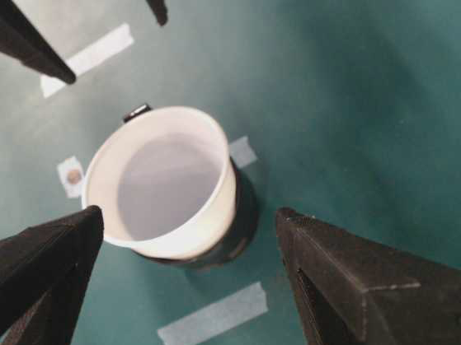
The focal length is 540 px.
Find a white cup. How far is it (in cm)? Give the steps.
Location: (161, 176)
Edges: (84, 183), (235, 183)
Size in pixels = 235 − 84 = 151 px
Physical size ≈ 7.8 cm
Distance from the camera = focal length × physical size / size in pixels = 540 × 7.8 / 151 = 27.9 cm
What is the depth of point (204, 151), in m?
0.274
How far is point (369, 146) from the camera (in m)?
0.326
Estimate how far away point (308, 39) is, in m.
0.351
